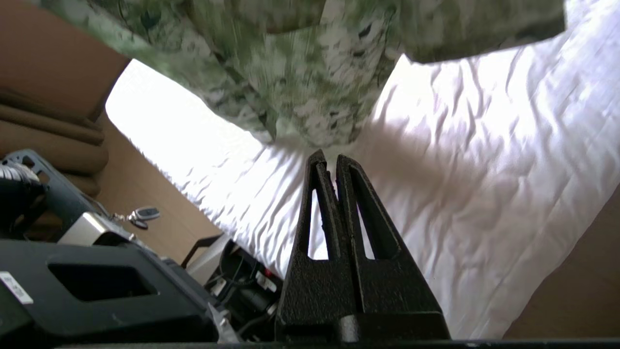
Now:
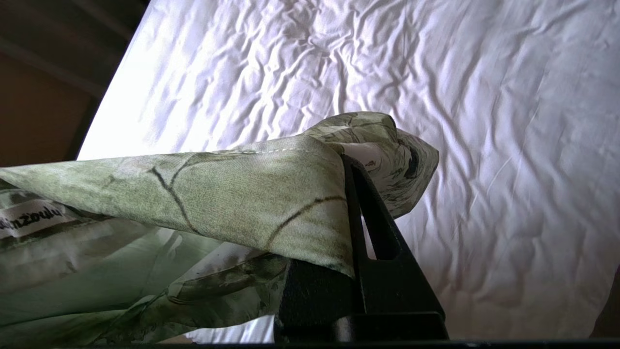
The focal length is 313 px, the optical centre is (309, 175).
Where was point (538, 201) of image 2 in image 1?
[533, 145]
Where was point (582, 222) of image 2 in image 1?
[568, 170]
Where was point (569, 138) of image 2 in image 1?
[578, 97]
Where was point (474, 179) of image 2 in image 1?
[480, 118]
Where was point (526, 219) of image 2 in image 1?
[518, 158]
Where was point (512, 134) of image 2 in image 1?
[525, 85]
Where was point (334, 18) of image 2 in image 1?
out of view
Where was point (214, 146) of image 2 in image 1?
hidden
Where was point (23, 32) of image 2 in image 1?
out of view
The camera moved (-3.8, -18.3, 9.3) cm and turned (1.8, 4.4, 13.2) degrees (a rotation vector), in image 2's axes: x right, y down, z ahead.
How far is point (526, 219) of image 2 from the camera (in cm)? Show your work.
Match in image 1: (518, 158)
Lens distortion: small
With the camera's turn undone = (518, 158) rotated by (-1.8, -4.4, -13.2) degrees = (477, 126)
Parallax in y = 126 - 219 = -93 px
Pixels from centre = 126 - 175 = -49 px
Depth = (focal length * move down - pixels from centre * move ahead) / parallax = (313 * (-18.3) - (-49) * 9.3) / (-93) = (-5727.9 - (-455.7)) / (-93) = -5272.2 / (-93) = 56.7 cm
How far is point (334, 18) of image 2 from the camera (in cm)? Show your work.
Match in image 1: out of view, so can't triangulate
Depth ≈ 70.8 cm
